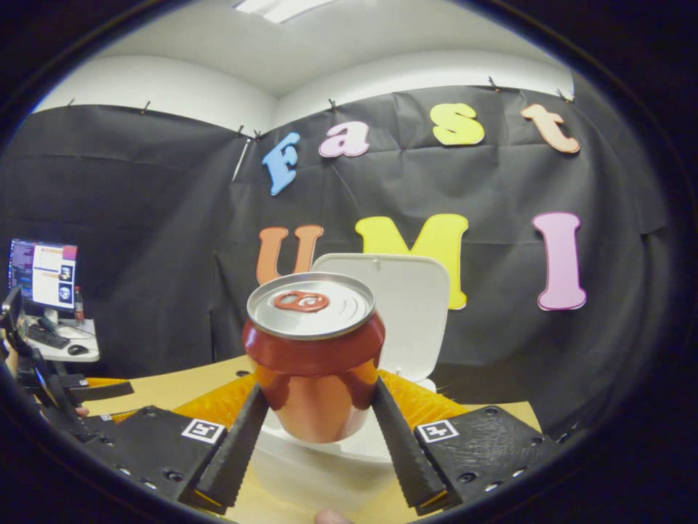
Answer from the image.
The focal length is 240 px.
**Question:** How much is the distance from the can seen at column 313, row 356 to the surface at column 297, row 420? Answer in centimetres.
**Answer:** 6.2 centimetres.

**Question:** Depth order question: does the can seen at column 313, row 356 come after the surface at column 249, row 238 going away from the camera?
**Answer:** No.

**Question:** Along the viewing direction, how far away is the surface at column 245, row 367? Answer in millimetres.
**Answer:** 753 millimetres.

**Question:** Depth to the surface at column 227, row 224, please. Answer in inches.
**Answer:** 41.5 inches.

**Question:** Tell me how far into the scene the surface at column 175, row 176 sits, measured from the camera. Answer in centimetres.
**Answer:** 82.6 centimetres.

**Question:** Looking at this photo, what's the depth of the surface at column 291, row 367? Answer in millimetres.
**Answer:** 76 millimetres.

